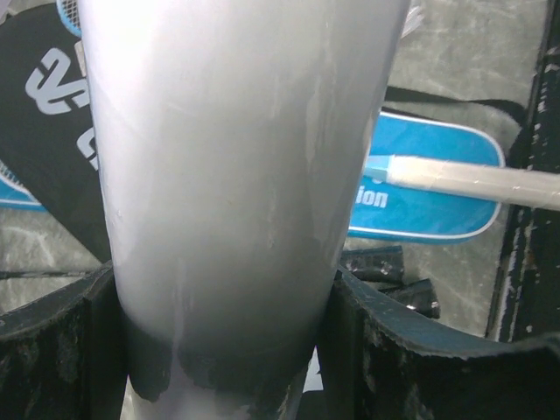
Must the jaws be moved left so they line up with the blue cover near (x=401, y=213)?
No.
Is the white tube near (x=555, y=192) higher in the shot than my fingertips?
Yes.
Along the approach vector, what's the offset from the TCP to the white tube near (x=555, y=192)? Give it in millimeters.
101 mm from the fingertips.
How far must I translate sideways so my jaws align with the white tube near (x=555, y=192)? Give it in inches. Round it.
It comes to 9 in right.
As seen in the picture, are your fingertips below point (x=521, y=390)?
No.
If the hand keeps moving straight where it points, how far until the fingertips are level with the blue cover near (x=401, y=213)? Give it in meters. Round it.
Roughly 0.12 m.
